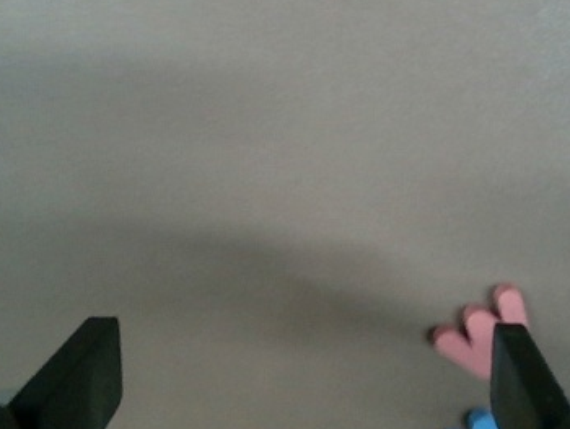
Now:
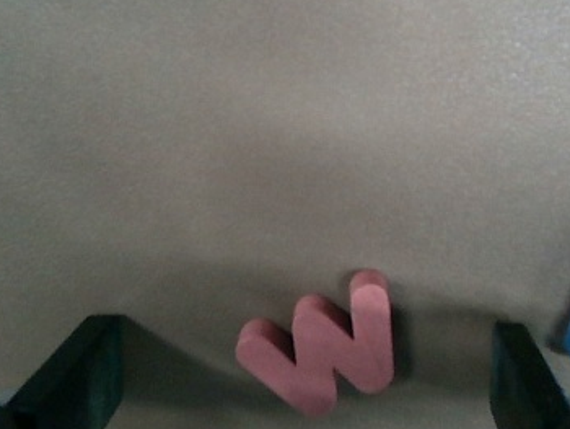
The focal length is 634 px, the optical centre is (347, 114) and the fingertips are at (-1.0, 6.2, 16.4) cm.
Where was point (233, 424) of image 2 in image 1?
[436, 393]
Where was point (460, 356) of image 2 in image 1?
out of view
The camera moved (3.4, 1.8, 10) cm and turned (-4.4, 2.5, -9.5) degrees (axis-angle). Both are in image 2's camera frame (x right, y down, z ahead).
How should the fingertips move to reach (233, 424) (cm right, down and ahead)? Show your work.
Same point in image 1: (436, 393)
Lens distortion: small
With the camera's turn undone = (436, 393) rotated by (4.4, -2.5, 9.5) degrees = (364, 344)
Shift in x = 364 - 233 = 131 px
Pixels from centre = 364 - 347 = 17 px
Depth = (focal length × move right - pixels from centre × move ahead) / shift = (634 × 3.4 - 17 × 10) / 131 = (2155.6 - 170) / 131 = 1985.6 / 131 = 15.2 cm
Right of the camera = (x - centre x) × depth / focal length = (233 - 347) × 15.2 / 634 = -2.7 cm
Down from the camera = (y - centre y) × depth / focal length = (424 - 114) × 15.2 / 634 = 7.4 cm
From the fingertips = (right, down, depth) - fingertips = (-2.7, 7.4, 15.2) - (-1.0, 6.2, 16.4) = (-1.7, 1.2, -1.2) cm
Would closing now pinch that exact spot? maybe
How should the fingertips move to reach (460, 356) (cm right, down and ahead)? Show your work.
Same point in image 1: out of view, so can't triangulate
Depth ≈ 14.6 cm
Right of the camera = (x - centre x) × depth / focal length = (460 - 347) × 14.6 / 634 = 2.6 cm
Down from the camera = (y - centre y) × depth / focal length = (356 - 114) × 14.6 / 634 = 5.6 cm
From the fingertips = (right, down, depth) - fingertips = (2.6, 5.6, 14.6) - (-1.0, 6.2, 16.4) = (3.6, -0.6, -1.8) cm
Would closing now pinch that exact spot? maybe
